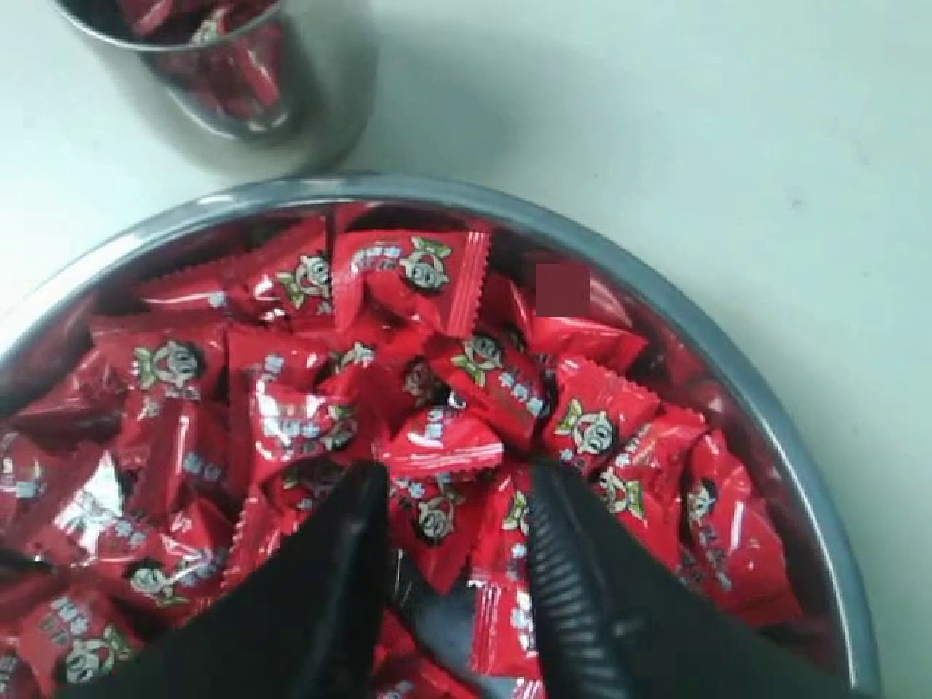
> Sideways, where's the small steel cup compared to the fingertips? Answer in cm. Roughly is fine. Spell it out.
four centimetres left
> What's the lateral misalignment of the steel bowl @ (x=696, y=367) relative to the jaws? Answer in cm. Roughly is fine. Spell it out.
six centimetres right
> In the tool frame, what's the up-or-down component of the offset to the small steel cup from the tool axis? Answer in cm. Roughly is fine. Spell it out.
six centimetres up
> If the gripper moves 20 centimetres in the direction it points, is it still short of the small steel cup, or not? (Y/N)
N
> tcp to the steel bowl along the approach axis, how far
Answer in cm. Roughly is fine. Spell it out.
six centimetres
